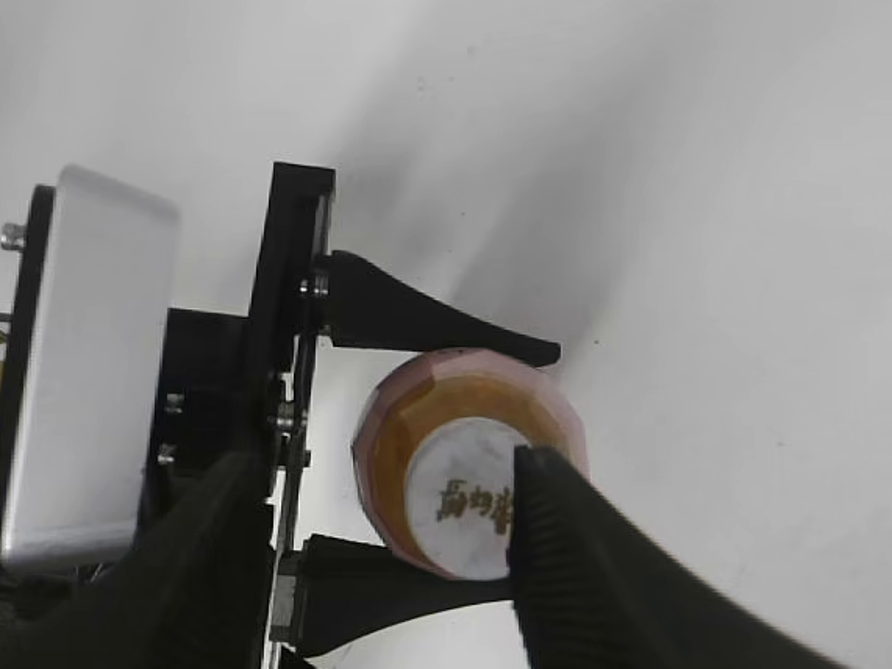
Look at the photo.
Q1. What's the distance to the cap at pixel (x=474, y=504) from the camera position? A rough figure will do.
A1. 142 millimetres

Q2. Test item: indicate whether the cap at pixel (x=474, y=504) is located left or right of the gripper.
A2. right

